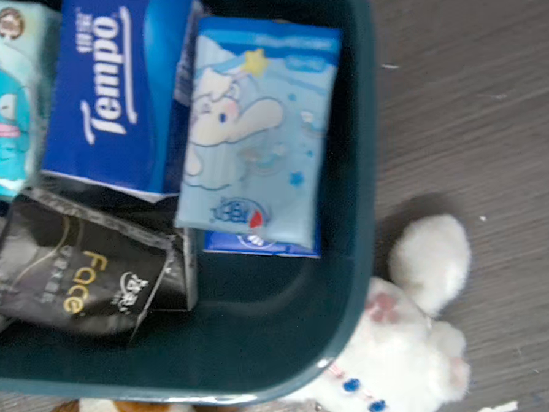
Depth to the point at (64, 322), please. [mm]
about 161 millimetres
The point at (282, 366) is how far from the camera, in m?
about 0.152 metres
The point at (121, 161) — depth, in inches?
about 5.9 inches
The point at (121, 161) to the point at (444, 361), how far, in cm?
about 14.5 centimetres
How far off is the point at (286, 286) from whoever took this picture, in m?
about 0.202 metres
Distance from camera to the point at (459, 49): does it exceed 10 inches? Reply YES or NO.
NO
